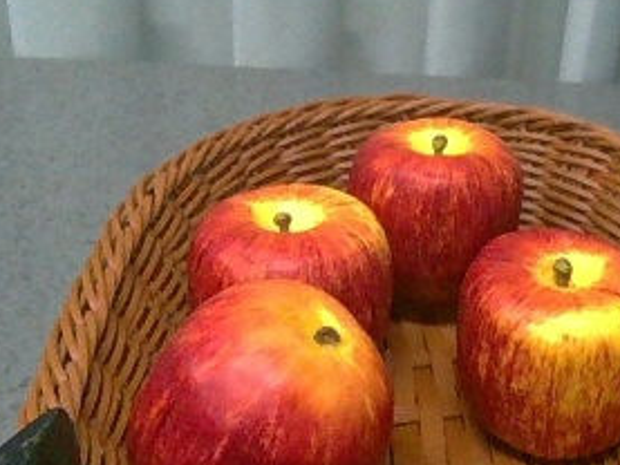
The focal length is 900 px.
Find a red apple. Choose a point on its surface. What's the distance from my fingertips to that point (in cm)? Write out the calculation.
Where the fingertips would meet: at (436, 422), depth ≈ 10.2 cm
Red apple: at (310, 233), depth ≈ 29.5 cm
Ahead = object depth - fingertip depth = 29.5 - 10.2 = 19.3 cm
Right of the fingertips ≈ -2.5 cm
Down from the fingertips ≈ -2.2 cm
Total distance = sqrt(ahead^2 + right^2 + down^2) = sqrt(19.3^2 + (-2.5)^2 + (-2.2)^2) = 19.6 cm
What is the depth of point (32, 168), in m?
0.50
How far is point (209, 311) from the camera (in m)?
0.24
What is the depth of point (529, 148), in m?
0.41
